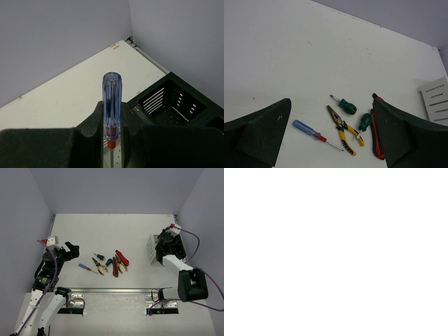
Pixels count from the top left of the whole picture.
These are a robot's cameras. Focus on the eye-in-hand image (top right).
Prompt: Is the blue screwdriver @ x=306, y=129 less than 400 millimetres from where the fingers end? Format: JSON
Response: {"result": true}

